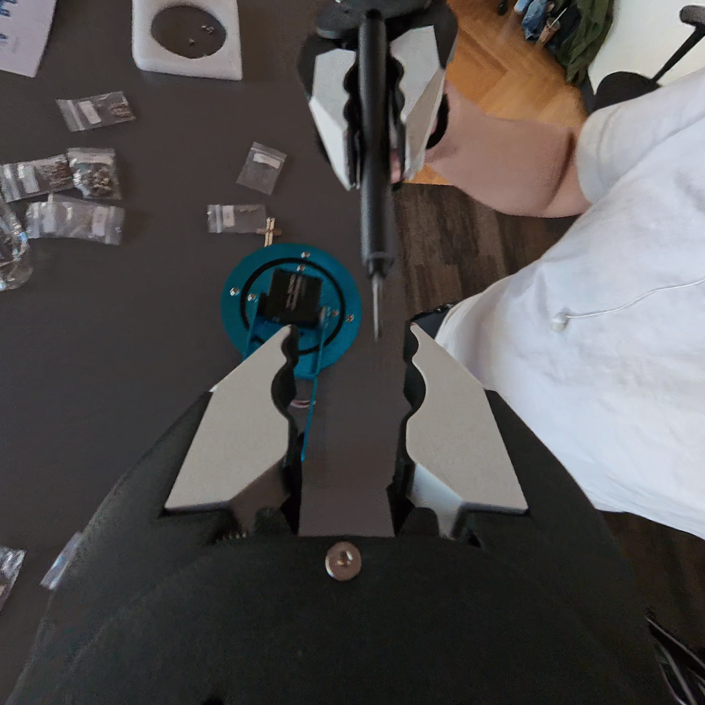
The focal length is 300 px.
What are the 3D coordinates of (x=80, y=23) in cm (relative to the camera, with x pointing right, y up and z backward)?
(-31.7, 38.4, -34.7)

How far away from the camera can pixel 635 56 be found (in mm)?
1786

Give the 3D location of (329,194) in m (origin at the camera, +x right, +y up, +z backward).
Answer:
(-0.029, 0.199, -0.373)

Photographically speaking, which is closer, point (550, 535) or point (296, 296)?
point (550, 535)

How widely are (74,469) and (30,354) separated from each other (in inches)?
4.54

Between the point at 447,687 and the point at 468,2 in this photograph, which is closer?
the point at 447,687

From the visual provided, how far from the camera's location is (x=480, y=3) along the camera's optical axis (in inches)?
80.69

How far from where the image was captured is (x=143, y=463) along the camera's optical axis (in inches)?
2.84

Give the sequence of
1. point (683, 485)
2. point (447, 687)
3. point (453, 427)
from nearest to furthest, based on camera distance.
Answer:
1. point (447, 687)
2. point (453, 427)
3. point (683, 485)

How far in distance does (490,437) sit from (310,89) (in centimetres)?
20.4

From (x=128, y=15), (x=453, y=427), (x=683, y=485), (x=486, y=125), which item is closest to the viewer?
(x=453, y=427)

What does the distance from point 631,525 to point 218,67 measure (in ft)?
7.50

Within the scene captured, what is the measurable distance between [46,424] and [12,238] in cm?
18.6

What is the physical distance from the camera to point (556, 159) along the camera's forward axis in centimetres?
34.6

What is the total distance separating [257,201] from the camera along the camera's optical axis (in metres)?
0.35

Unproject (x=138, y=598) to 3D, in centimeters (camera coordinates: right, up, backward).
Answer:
(-3.3, -3.8, -4.7)

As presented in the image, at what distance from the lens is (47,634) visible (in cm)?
4.6

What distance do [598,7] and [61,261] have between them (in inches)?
123.43

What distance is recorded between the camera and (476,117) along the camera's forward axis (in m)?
0.29

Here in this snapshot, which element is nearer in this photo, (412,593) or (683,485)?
(412,593)

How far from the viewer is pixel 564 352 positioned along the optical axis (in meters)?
0.30

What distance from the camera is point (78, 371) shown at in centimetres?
28.5

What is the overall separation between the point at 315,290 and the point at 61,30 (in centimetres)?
44.9
